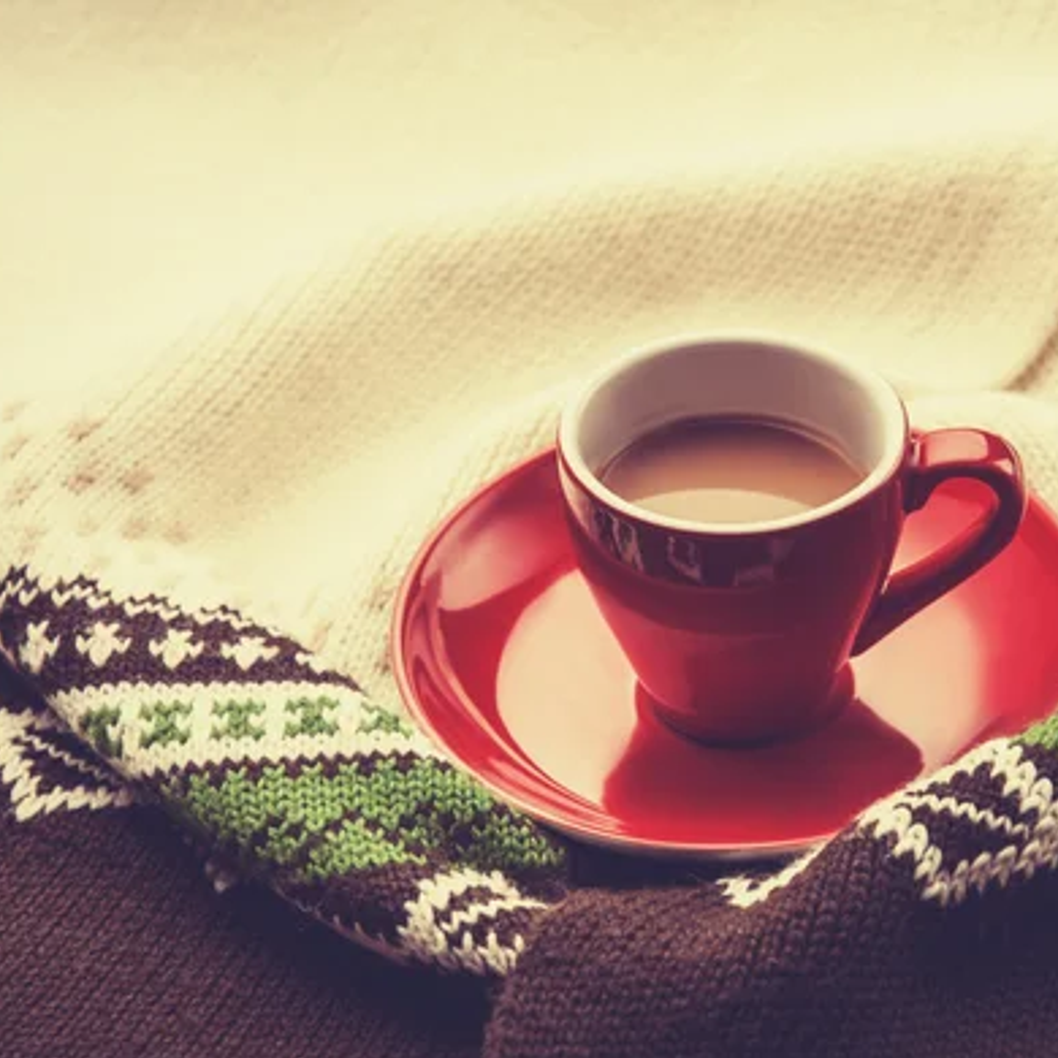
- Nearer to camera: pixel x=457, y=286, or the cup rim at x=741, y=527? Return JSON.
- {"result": "cup rim at x=741, y=527"}
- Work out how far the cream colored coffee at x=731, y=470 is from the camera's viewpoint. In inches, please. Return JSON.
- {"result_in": 20.1}
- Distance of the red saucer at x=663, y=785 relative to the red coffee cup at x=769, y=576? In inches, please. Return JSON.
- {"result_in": 2.3}
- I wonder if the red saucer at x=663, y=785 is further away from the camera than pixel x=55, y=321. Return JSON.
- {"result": false}
